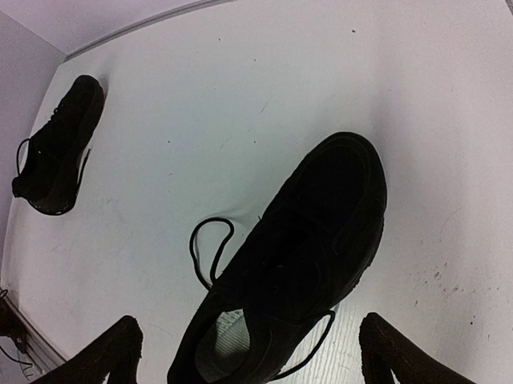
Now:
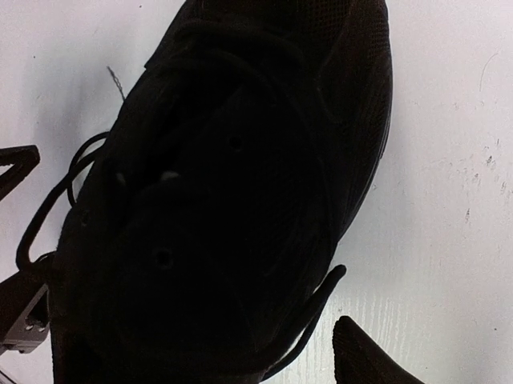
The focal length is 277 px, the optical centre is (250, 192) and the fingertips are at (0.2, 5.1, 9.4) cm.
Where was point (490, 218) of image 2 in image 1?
[432, 307]
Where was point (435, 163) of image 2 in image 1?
[401, 273]
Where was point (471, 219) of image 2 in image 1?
[418, 305]
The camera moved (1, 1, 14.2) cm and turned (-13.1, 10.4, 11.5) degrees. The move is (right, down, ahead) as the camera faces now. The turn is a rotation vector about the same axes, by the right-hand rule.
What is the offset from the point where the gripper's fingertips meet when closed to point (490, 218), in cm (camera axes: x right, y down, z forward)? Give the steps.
In image 1: (432, 307)
Lens distortion: large, but it has little effect on this depth
Corrected for the turn = (432, 307) rotated by (13.1, -10.4, -11.5) degrees = (371, 203)
Shift in x = 371 - 490 = -119 px
Pixels from centre = 371 - 250 = 121 px
Depth = (focal length × move right - pixels from centre × move ahead) / shift = (277 × 1 - 121 × 14.2) / (-119) = (277 - 1718.2) / (-119) = -1441.2 / (-119) = 12.1 cm
Right of the camera ≈ 14.4 cm
Down from the camera ≈ 1.5 cm
Offset = (right, down, depth) - fingertips = (14.4, 1.5, 12.1) - (0.2, 5.1, 9.4) = (14.2, -3.6, 2.7) cm
Between the fingers? no
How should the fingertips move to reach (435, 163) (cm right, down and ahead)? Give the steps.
In image 1: (401, 273)
Lens distortion: large, but it has little effect on this depth
Corrected for the turn = (401, 273) rotated by (13.1, -10.4, -11.5) degrees = (344, 181)
Shift in x = 344 - 435 = -91 px
Pixels from centre = 344 - 250 = 94 px
Depth = (focal length × move right - pixels from centre × move ahead) / shift = (277 × 1 - 94 × 14.2) / (-91) = (277 - 1334.8) / (-91) = -1057.8 / (-91) = 11.6 cm
Right of the camera ≈ 9.2 cm
Down from the camera ≈ -1.4 cm
Offset = (right, down, depth) - fingertips = (9.2, -1.4, 11.6) - (0.2, 5.1, 9.4) = (9.0, -6.5, 2.2) cm
Between the fingers? no
